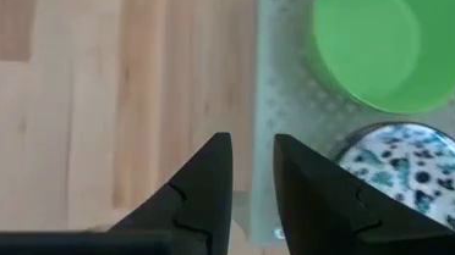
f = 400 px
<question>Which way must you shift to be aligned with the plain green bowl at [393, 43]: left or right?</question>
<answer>Right, no doubt.</answer>
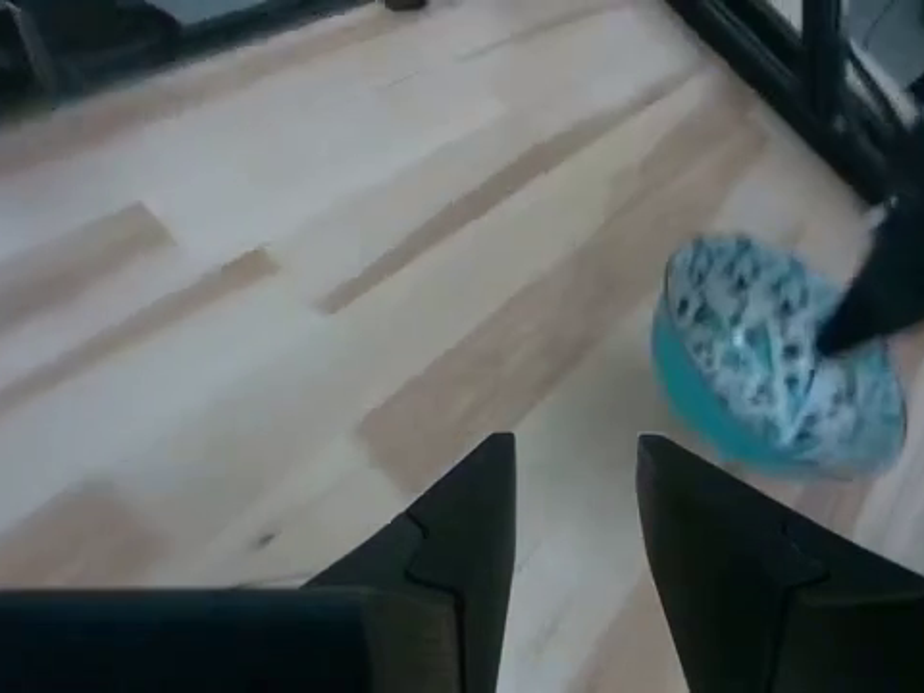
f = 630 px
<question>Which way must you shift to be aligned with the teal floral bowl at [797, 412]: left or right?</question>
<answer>Right, no doubt.</answer>
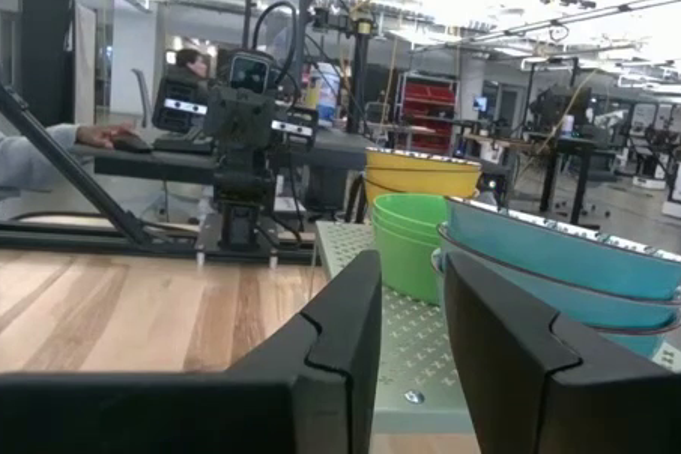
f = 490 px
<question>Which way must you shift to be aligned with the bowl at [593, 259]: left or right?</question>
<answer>Right, no doubt.</answer>
